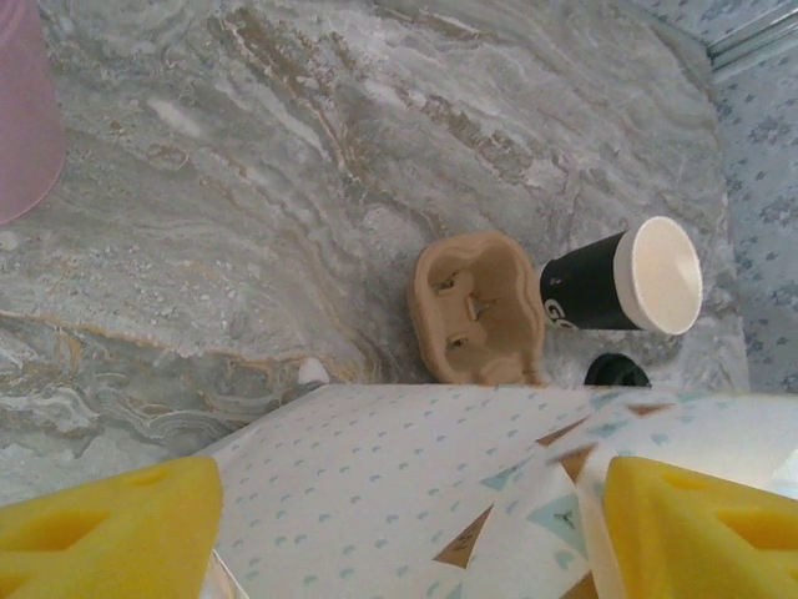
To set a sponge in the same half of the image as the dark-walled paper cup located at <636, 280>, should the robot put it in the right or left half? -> right
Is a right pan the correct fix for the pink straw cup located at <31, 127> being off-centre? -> no
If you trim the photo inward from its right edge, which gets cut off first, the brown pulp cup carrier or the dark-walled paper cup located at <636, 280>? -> the dark-walled paper cup
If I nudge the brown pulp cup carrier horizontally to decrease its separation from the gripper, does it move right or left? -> left
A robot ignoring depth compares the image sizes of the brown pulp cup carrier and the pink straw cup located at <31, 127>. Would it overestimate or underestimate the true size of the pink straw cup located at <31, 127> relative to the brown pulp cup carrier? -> overestimate
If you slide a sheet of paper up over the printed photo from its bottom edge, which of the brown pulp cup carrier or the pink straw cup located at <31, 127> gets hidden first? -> the brown pulp cup carrier
